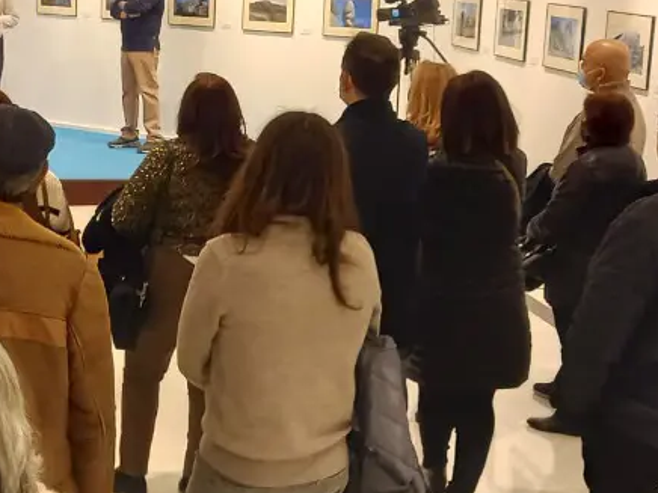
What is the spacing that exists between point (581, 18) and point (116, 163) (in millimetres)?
4794

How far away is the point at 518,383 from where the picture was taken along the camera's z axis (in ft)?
16.3

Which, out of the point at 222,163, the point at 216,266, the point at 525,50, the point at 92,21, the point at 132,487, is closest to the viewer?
the point at 216,266

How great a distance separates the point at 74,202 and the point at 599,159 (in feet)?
23.9

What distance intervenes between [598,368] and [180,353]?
1048mm

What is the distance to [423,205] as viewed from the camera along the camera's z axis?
476cm

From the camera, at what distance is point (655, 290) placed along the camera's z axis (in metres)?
3.33

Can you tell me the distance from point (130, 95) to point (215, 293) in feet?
35.8

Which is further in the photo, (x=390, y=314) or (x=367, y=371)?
(x=390, y=314)

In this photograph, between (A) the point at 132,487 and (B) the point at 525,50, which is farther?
(B) the point at 525,50

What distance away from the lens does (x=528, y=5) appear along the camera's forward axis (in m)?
11.0

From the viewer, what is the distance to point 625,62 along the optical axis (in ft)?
20.3

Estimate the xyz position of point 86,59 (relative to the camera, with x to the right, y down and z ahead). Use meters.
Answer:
(-2.69, -2.08, 14.85)

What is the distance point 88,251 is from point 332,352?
1626 millimetres

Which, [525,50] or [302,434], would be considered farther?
[525,50]

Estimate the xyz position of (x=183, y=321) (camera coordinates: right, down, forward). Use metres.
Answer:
(-0.34, 0.17, 3.09)

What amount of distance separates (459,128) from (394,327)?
773 mm

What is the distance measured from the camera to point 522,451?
6.33 metres

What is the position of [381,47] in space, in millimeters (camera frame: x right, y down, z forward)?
(172, -691, 4813)

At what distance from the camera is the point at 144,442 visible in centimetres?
525

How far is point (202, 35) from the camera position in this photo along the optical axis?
1442 centimetres

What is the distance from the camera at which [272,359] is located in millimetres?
3027

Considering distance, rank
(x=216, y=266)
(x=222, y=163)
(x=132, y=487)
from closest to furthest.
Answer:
(x=216, y=266) → (x=222, y=163) → (x=132, y=487)
